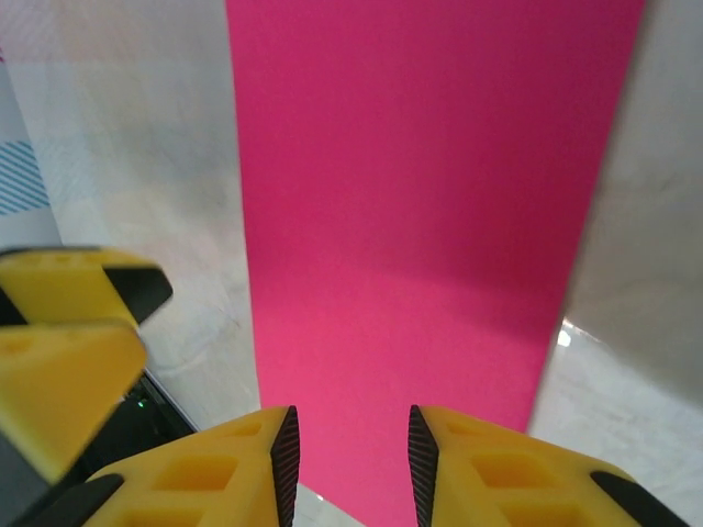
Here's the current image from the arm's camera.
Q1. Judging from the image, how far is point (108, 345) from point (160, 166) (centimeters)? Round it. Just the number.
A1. 15

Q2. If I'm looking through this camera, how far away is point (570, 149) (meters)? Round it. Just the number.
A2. 0.09

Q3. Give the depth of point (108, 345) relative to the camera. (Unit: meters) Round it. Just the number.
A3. 0.12

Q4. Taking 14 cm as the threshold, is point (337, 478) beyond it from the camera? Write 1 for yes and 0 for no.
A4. 1

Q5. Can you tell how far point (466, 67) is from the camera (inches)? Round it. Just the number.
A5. 4

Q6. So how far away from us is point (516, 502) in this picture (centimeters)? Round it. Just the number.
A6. 6

